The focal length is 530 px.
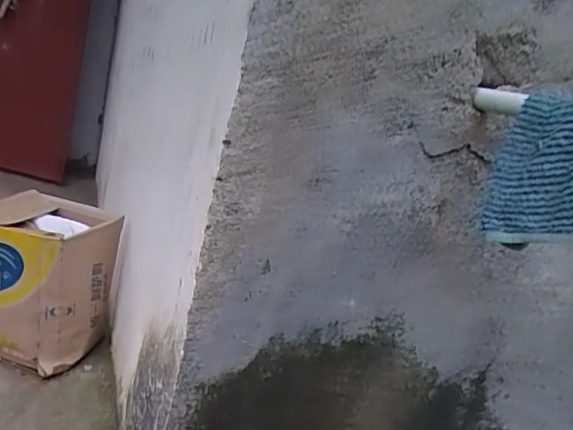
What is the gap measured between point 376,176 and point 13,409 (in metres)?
0.783

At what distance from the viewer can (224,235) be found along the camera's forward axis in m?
0.567

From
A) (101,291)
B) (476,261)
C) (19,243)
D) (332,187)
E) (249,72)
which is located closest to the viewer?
(249,72)

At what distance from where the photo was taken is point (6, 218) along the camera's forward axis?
1007 mm

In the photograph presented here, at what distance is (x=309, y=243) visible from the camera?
60.2 cm

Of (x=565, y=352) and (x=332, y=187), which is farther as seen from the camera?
(x=565, y=352)

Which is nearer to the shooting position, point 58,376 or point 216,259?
point 216,259

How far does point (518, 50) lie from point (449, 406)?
46.1 centimetres

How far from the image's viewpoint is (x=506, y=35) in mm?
602

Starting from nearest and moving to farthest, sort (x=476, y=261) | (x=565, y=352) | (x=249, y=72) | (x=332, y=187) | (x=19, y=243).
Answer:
(x=249, y=72)
(x=332, y=187)
(x=476, y=261)
(x=565, y=352)
(x=19, y=243)

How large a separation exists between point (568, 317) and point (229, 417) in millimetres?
476

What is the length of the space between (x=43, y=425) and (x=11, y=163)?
1712 mm

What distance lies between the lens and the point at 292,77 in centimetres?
53.5

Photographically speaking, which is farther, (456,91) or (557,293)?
(557,293)

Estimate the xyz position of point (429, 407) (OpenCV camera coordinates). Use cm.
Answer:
(18.9, 25.8, 73.0)

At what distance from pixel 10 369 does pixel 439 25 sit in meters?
0.972

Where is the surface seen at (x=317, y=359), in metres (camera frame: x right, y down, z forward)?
(0.037, 0.177, 0.652)

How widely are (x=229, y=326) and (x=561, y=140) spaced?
379mm

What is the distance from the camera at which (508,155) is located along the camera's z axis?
1.733 ft

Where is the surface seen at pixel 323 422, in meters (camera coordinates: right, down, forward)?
(0.047, 0.268, 0.689)

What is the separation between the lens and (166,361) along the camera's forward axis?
647 millimetres

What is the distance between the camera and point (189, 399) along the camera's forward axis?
60.8cm

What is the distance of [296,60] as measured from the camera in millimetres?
530
